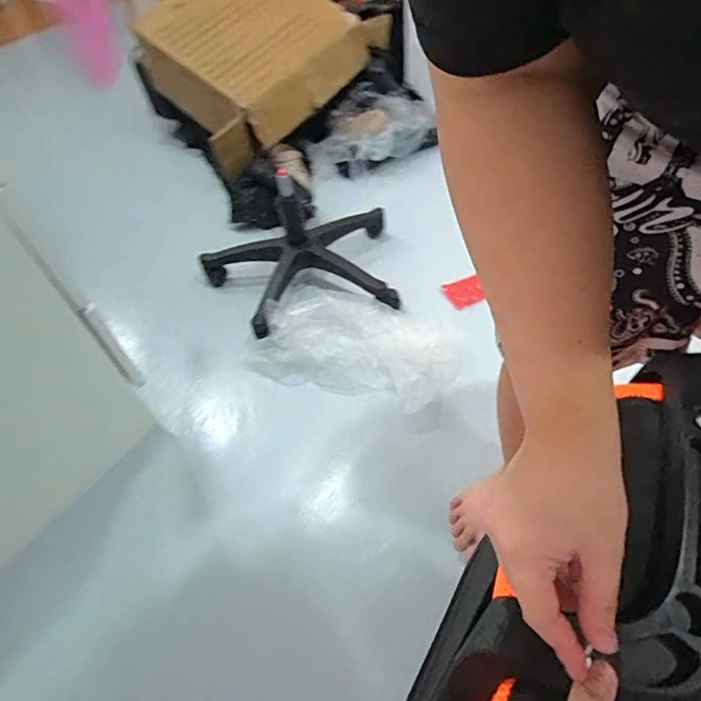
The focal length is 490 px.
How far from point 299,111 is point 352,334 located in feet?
2.853

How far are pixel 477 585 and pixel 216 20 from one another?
5.237ft

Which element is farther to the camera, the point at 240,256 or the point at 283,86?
the point at 283,86

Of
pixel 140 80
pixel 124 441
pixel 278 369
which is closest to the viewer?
pixel 278 369

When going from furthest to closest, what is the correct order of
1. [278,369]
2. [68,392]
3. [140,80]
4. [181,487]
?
1. [140,80]
2. [68,392]
3. [278,369]
4. [181,487]

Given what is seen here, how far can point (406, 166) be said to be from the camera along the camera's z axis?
144.8 centimetres

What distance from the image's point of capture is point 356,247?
127.8 centimetres

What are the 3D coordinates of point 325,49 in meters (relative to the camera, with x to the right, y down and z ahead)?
(-0.078, -0.948, 1.539)

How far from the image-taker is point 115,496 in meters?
0.907

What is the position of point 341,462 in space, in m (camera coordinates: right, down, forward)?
(-0.018, 0.215, 0.939)

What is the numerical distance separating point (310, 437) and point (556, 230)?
78.4 centimetres

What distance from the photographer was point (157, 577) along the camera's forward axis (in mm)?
837

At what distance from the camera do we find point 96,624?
0.778m

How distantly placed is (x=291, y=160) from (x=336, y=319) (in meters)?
0.689

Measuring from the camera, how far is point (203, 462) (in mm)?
964

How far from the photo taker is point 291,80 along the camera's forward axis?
1494 millimetres

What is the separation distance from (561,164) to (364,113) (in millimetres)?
1404

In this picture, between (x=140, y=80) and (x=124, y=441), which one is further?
(x=140, y=80)

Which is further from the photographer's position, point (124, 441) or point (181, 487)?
point (124, 441)

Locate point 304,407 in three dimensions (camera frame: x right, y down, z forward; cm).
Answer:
(-9.6, 11.9, 101.8)

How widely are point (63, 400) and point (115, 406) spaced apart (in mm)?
148

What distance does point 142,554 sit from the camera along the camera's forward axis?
853mm

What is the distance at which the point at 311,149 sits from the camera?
150.4cm
